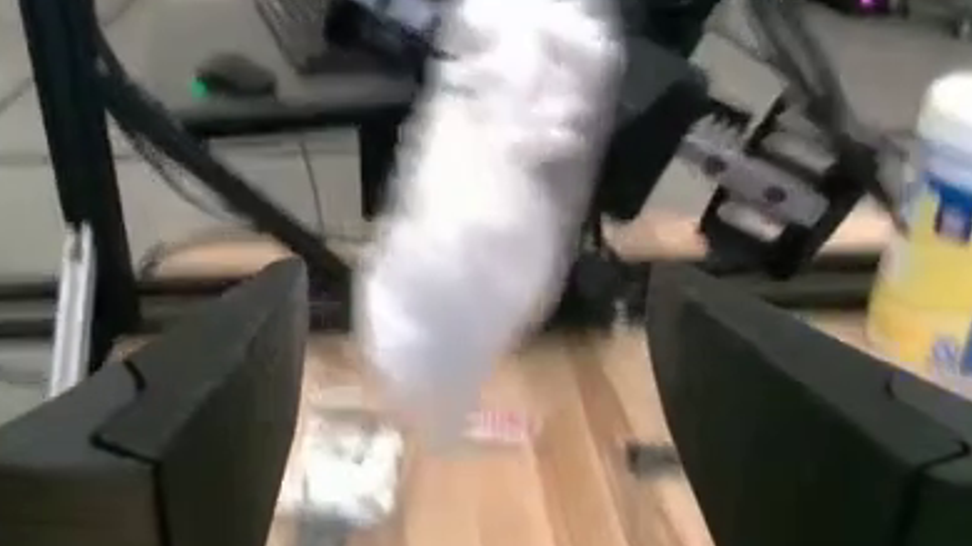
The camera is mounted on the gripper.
Describe the move, relative to the hand, that would put the fingertips at the bag at (492,178). Measure in centimetres.
0.5 to the right, 0.2 up, 3.5 forward

